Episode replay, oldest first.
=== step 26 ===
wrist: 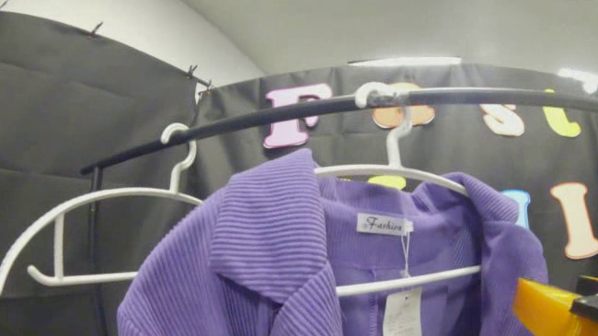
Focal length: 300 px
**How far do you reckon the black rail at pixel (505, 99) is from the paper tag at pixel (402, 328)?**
They're about 26.0 cm apart.

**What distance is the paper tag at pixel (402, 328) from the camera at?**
About 20.2 cm from the camera.

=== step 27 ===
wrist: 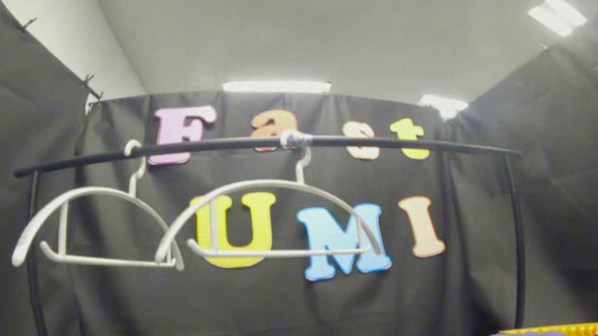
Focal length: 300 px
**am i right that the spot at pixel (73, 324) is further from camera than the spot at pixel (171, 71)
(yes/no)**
No.

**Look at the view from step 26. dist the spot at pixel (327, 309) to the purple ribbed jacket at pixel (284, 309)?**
That's roughly 2.2 cm.

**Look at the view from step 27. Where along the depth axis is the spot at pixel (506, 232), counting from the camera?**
I'd say 108.7 cm.

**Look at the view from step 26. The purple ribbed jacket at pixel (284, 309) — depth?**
Roughly 13.0 cm.

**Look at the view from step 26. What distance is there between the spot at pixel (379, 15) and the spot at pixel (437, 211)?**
Best guess: 245.9 cm.

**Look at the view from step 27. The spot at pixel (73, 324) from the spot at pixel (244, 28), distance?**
My estimate is 252.6 cm.

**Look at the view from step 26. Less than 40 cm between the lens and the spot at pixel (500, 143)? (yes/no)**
No.

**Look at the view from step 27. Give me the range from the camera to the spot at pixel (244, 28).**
Roughly 223.8 cm.

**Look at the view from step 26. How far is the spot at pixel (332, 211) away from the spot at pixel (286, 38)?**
My estimate is 262.3 cm.

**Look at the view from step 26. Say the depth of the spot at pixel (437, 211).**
26.4 cm.

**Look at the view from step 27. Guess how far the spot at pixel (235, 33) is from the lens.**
The spot at pixel (235, 33) sits about 229.0 cm away.

